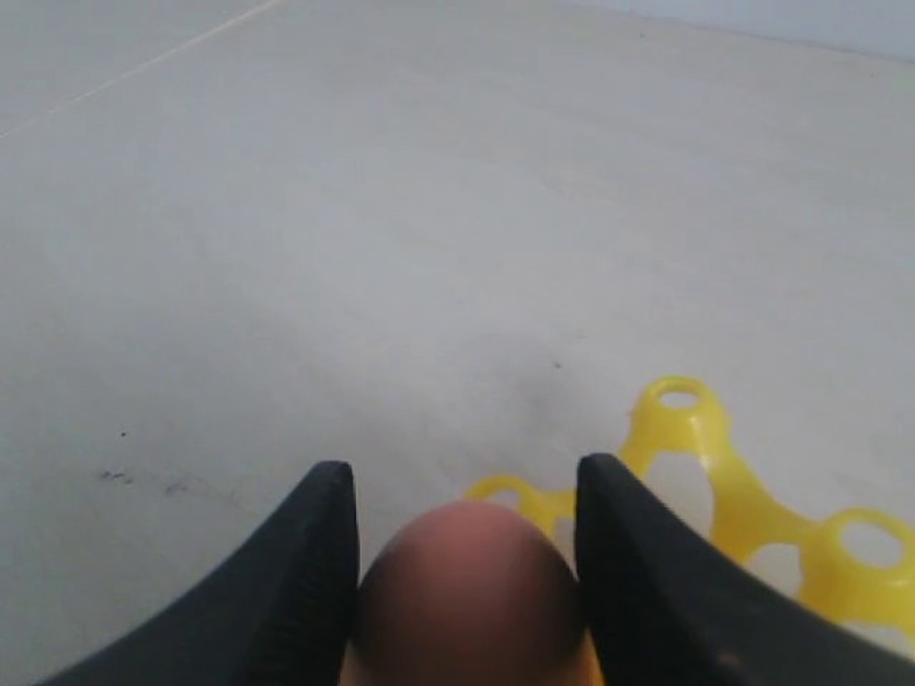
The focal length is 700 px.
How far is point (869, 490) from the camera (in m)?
0.18
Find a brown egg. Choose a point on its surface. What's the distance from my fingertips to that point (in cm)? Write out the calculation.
Where the fingertips would meet: at (464, 513), depth ≈ 12.0 cm
Brown egg: at (468, 599), depth ≈ 9.1 cm
Forward = object depth − fingertip depth = 9.1 − 12.0 = -2.9 cm
Right of the fingertips ≈ 0.0 cm
Down from the fingertips ≈ 0.3 cm
Distance = √(forward² + right² + down²) = √((-2.9)² + 0.0² + 0.3²) = 2.9 cm
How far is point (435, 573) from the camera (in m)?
0.10
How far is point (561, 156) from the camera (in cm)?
32.2
